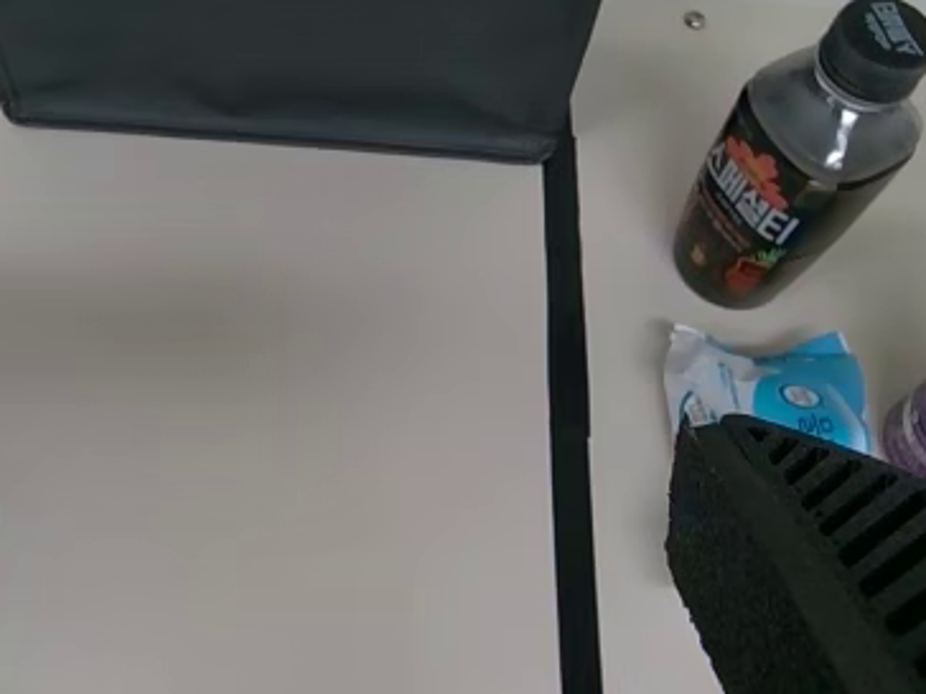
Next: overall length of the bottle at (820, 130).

16.0 centimetres

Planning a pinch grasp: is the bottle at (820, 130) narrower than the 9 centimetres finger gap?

yes

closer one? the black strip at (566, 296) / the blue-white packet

the blue-white packet

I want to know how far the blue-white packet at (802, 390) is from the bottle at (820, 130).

10.8 centimetres

